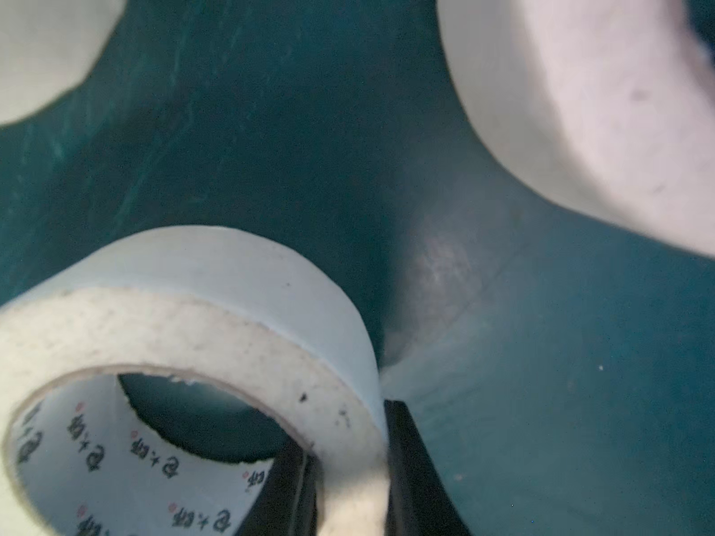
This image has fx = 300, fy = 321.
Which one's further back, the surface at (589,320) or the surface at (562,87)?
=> The surface at (589,320).
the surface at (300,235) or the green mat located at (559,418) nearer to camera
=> The surface at (300,235).
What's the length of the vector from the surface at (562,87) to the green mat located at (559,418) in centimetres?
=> 12.0 centimeters.
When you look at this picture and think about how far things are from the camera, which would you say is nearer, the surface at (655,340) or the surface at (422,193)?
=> The surface at (422,193).
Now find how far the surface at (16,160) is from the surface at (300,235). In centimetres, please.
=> 8.1 centimeters.
